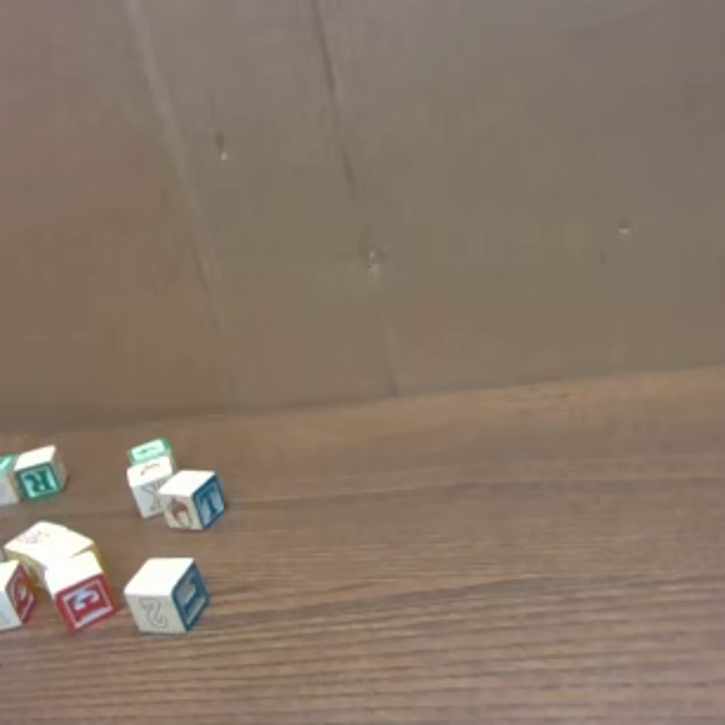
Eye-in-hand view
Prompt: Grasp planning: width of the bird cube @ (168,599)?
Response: 4.5 cm.

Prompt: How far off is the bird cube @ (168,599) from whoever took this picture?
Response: 41.4 cm.

